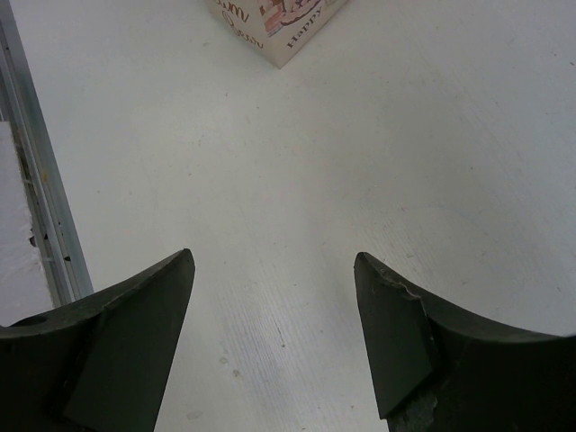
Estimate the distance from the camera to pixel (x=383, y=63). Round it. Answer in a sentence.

The distance from the camera to pixel (x=383, y=63) is 13 inches.

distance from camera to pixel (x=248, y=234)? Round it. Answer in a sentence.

The camera's distance to pixel (x=248, y=234) comes out to 13 inches.

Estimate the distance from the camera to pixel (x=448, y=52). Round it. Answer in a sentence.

Seen from the camera, pixel (x=448, y=52) lies at a depth of 13 inches.

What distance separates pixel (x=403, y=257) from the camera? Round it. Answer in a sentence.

From the viewpoint of this photo, pixel (x=403, y=257) is 12 inches away.

